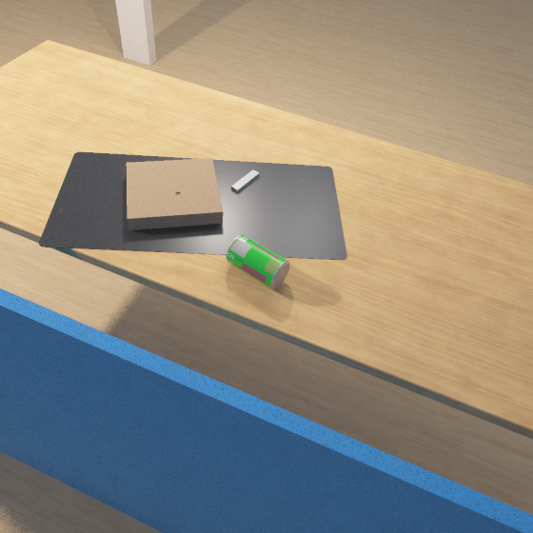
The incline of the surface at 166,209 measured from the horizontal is 0 degrees.
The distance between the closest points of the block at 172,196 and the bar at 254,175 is 3.7 centimeters.
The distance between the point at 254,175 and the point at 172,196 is 22.7 centimeters.
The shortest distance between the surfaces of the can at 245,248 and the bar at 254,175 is 19.0 centimeters.
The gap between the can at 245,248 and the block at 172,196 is 9.2 centimeters.
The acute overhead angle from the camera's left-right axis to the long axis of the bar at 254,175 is 54 degrees.
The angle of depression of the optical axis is 50 degrees.
